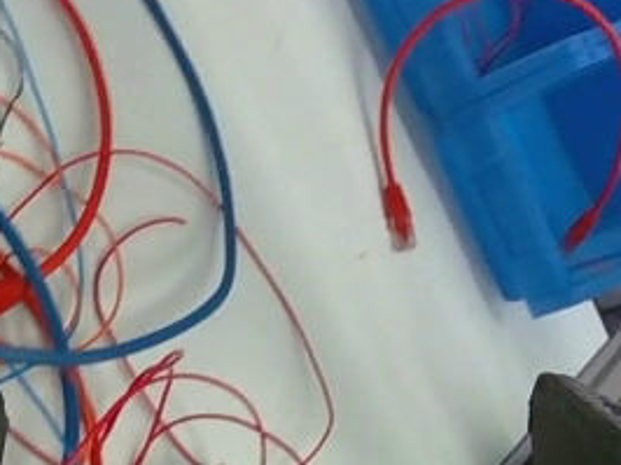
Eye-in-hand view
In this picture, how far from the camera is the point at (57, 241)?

It's about 397 millimetres away.

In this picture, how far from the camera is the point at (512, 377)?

It's about 636 millimetres away.

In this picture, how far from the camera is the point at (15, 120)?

It's about 402 millimetres away.

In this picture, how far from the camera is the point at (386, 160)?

It's about 598 millimetres away.

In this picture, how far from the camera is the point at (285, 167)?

It's about 531 millimetres away.

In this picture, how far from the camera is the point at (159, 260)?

It's about 437 millimetres away.

